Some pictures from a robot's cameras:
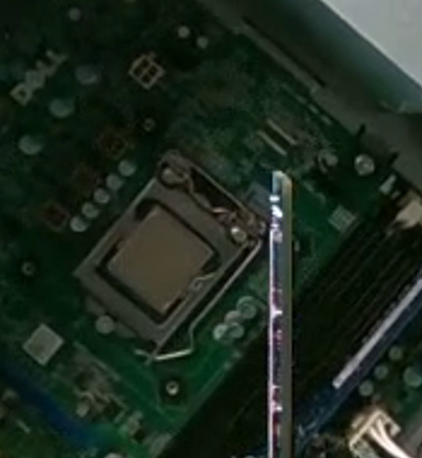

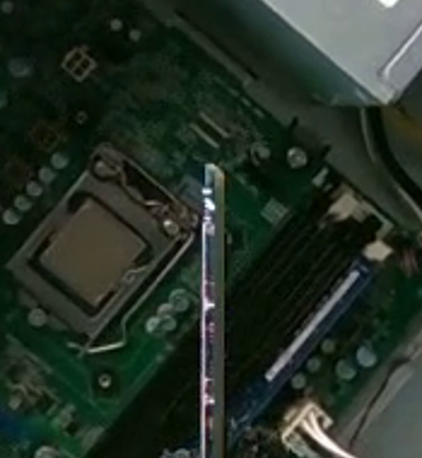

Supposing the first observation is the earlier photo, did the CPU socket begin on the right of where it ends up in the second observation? yes
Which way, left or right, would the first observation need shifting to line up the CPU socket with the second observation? left
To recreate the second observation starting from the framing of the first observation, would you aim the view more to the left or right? right
